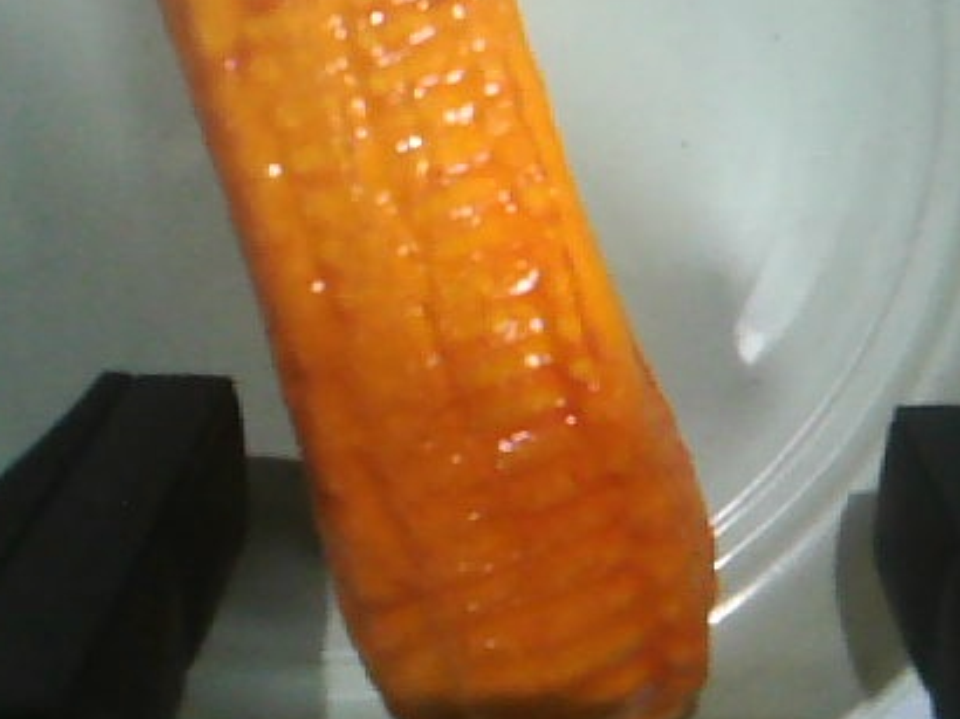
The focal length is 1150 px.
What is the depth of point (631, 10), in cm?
15.5
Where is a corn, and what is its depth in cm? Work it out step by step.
Pixel: (509, 509)
Endpoints: (245, 259), (566, 162)
Apparent size = sqrt((566 - 245)^2 + (259 - 162)^2) = 335 px
Actual size: about 3.2 cm
Distance from the camera = focal length * actual size / apparent size = 1150 * 3.2 / 335 = 11.0 cm
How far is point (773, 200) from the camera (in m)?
0.158
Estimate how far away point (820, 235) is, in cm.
15.8
